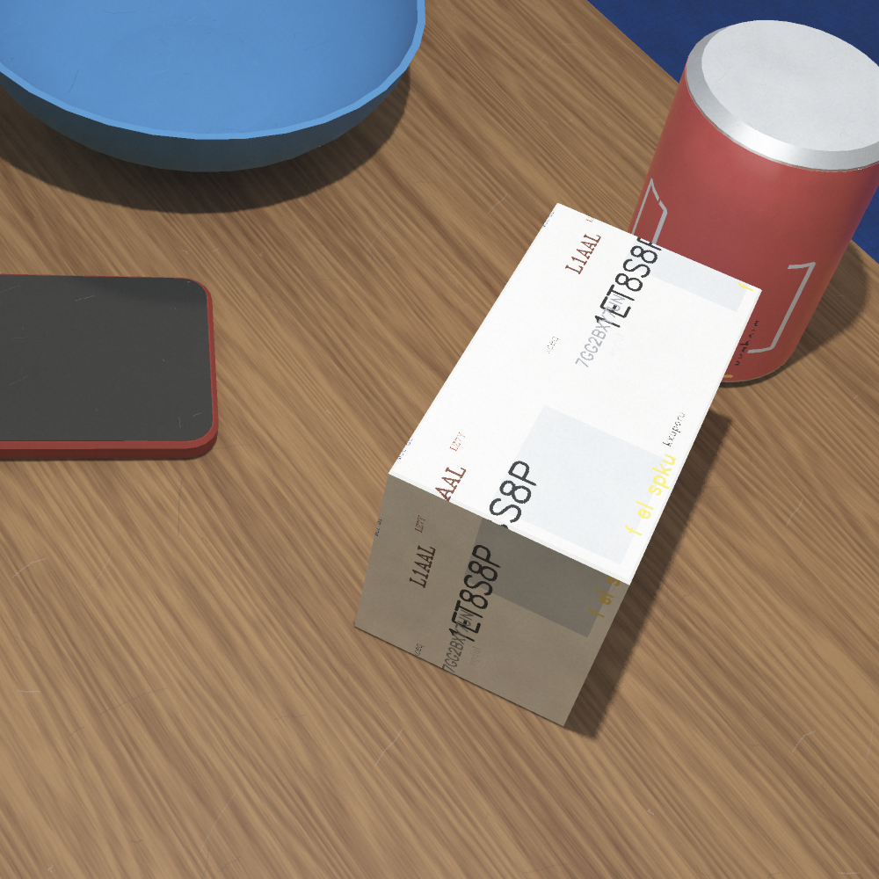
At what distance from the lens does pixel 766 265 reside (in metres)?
0.504

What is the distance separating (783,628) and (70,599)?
22.5cm

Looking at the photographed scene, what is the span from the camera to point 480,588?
0.423m

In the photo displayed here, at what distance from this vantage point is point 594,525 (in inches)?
15.90

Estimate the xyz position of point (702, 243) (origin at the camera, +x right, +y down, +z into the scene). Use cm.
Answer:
(8.8, -6.6, 50.6)

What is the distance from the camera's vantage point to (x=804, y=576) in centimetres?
50.5

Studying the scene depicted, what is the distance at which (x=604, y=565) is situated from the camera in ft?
1.299

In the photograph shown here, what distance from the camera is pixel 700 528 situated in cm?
51.1

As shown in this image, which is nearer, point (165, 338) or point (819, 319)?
point (165, 338)

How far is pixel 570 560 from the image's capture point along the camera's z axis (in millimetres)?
398

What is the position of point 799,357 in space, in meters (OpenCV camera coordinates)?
(0.135, -0.031, 0.570)

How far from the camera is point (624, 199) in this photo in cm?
61.0

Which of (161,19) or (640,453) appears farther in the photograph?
(161,19)

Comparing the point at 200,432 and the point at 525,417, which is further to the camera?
the point at 200,432

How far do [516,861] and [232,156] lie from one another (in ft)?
0.853

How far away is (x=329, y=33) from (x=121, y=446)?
22.7cm

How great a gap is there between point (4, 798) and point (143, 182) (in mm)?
252

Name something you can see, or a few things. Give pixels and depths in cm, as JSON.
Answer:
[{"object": "can", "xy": [766, 172], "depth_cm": 47.5}]
